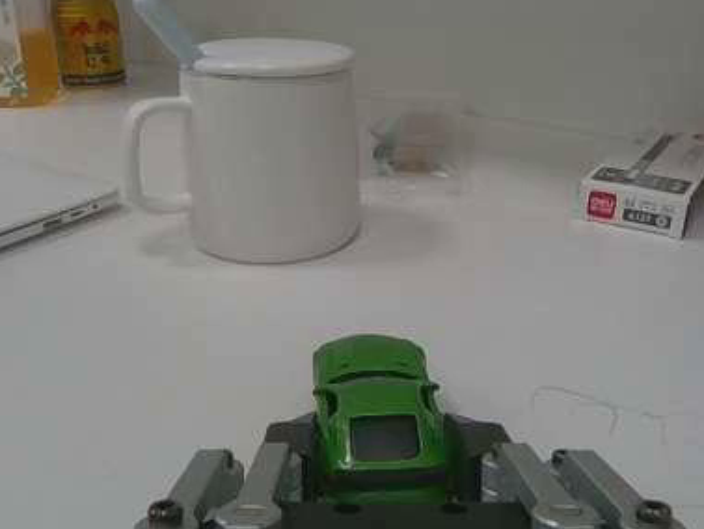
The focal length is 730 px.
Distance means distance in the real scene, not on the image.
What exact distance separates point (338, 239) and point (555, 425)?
162 millimetres

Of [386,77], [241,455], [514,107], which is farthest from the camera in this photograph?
[386,77]

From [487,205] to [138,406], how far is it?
0.250 meters

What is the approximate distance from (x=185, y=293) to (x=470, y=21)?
1.289ft

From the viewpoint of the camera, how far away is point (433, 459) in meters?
0.184

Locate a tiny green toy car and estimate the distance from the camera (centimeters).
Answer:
[373, 401], 20.3 centimeters

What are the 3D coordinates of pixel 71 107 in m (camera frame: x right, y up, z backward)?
(-0.259, 0.145, -0.673)

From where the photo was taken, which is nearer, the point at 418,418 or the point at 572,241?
the point at 418,418

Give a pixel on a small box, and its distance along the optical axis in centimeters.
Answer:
[654, 183], 39.6 centimeters

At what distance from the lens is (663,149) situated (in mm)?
455

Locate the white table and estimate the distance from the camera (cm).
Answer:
[23,379], 26.7 cm

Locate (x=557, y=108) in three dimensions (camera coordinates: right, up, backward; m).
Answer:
(0.164, 0.124, -0.586)

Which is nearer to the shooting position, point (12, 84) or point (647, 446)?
point (647, 446)

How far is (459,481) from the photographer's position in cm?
18.4

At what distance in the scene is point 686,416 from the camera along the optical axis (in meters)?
0.246

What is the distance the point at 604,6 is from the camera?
0.539m

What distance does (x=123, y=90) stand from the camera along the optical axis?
0.730 m

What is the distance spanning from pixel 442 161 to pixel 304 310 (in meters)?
0.206

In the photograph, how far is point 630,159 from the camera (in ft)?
1.438

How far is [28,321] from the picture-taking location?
12.03 inches
